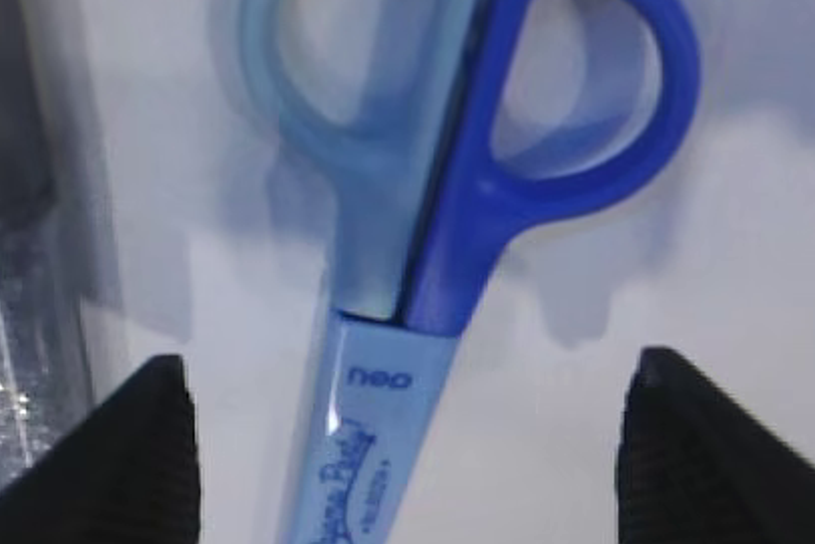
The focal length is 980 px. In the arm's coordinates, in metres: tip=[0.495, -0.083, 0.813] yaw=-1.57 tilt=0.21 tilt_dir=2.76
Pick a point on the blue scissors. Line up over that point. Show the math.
Blue scissors: at (428, 274)
Going straight down, the gripper lands at: (406, 326)
Gap right in the picture ≈ 0.002 m
Gap up in the picture ≈ 0.008 m
Picture right, in the arm's axes = (cos(yaw), sin(yaw)) = (cos(-1.57), sin(-1.57)) = (0.001, -1.000)
Picture up, in the arm's axes = (-sin(yaw), cos(yaw)) = (1.000, 0.001)
Move = gap right × picture right + gap up × picture up = 0.002 × (0.001, -1.000) + 0.008 × (1.000, 0.001) = (0.008, -0.002) m
Goal = tip + move = (0.495, -0.083) + (0.008, -0.002) = (0.503, -0.085) m
Distance to move = √(0.008² + (-0.002)²) = 0.008 m
Lined up before the move (within 0.02 m)? 0.008 < 0.02, so yes
